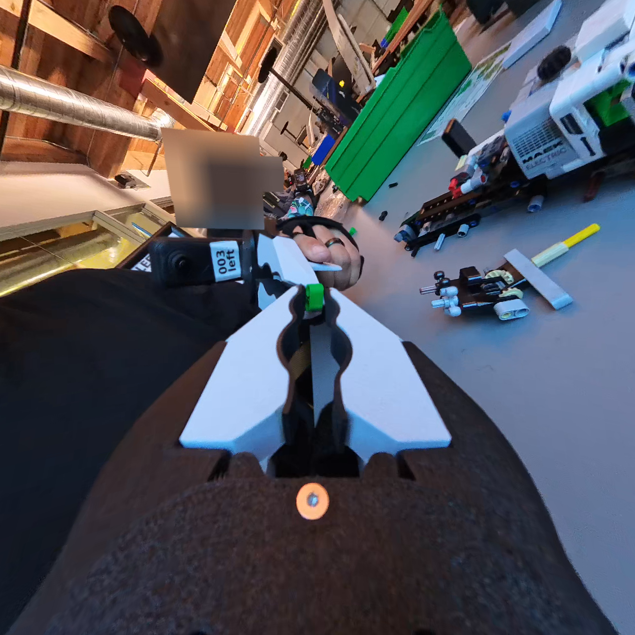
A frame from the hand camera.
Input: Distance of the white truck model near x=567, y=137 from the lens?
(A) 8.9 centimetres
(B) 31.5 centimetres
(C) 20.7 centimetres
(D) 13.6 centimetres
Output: (D)
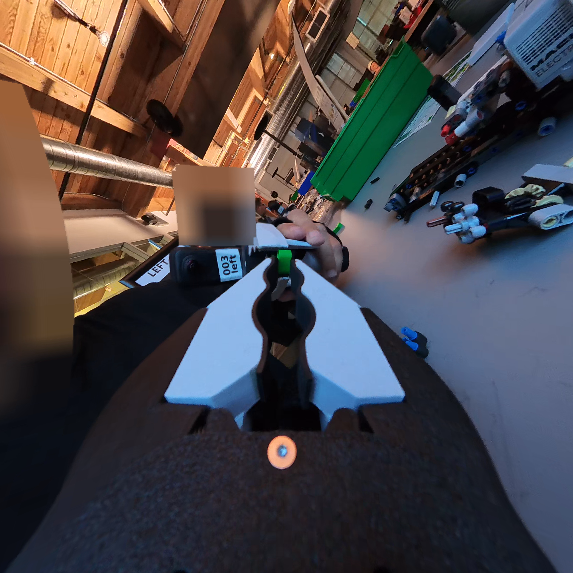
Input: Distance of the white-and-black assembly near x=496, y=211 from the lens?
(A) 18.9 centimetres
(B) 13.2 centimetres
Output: (B)
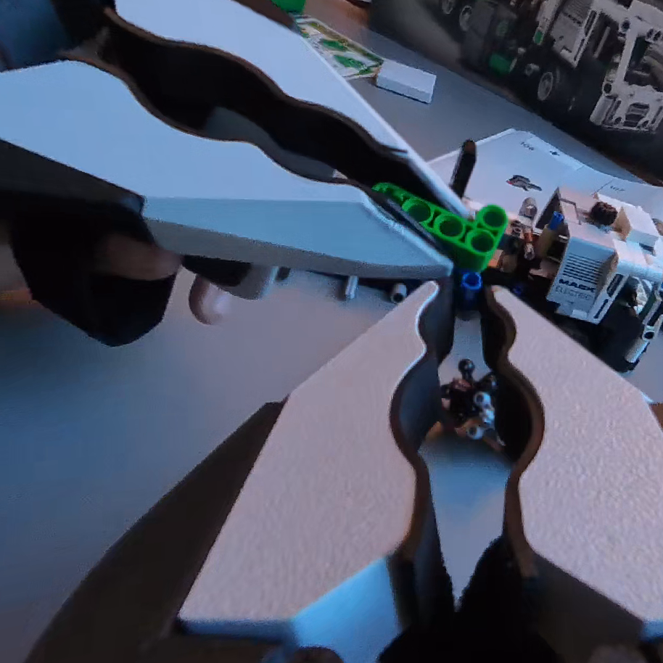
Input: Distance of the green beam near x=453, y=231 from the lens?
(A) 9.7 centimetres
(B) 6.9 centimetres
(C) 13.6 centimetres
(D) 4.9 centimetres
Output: (C)
